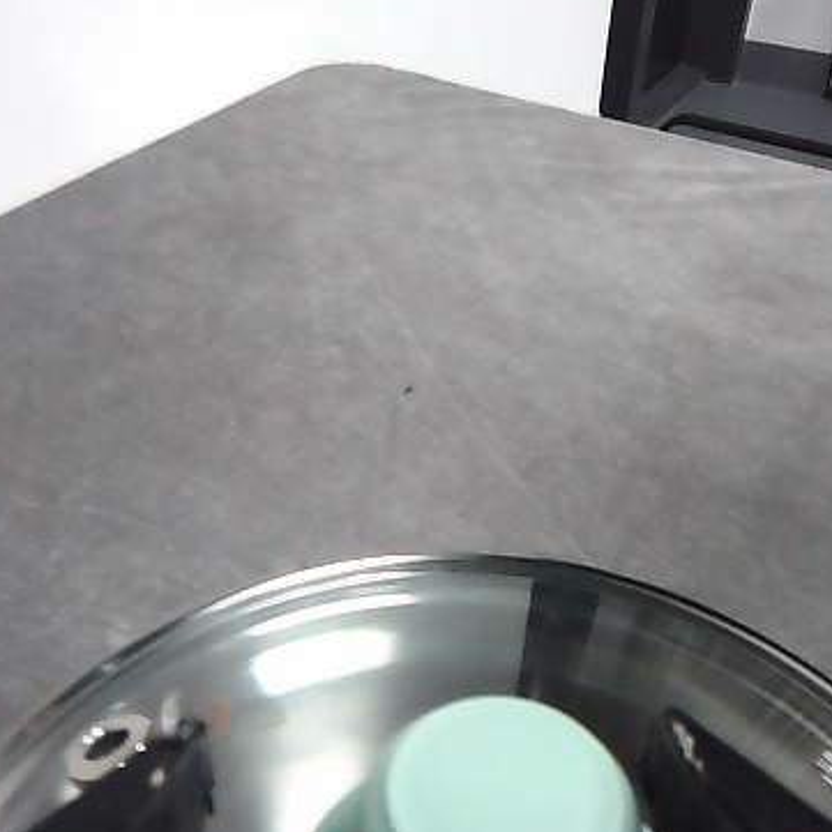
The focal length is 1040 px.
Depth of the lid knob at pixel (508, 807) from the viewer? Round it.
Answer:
roughly 0.11 meters
